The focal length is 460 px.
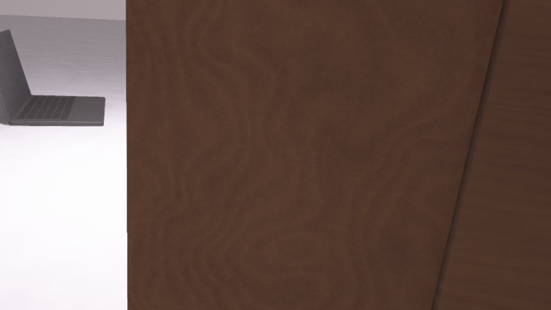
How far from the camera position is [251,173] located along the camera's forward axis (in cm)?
25.1

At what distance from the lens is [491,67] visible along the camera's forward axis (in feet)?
0.709

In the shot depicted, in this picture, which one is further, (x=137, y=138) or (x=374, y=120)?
(x=137, y=138)

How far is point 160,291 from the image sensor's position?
0.282 m

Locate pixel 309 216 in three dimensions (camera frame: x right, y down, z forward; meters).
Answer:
(0.019, 0.034, 0.253)

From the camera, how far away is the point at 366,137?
0.235 meters

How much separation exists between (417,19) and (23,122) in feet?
3.590

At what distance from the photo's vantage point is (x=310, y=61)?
228 millimetres

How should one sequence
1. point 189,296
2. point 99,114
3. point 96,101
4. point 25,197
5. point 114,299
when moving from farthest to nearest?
point 96,101
point 99,114
point 25,197
point 114,299
point 189,296

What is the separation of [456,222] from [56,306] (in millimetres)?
427

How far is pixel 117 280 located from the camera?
1.762 ft

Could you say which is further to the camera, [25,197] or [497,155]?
[25,197]

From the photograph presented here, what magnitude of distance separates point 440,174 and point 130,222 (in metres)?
0.178

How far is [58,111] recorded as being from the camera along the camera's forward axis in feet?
3.915

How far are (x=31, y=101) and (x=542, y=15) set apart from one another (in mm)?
1338

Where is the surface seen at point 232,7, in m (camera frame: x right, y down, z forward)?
(-0.022, -0.073, 0.227)

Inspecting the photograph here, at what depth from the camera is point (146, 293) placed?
285mm
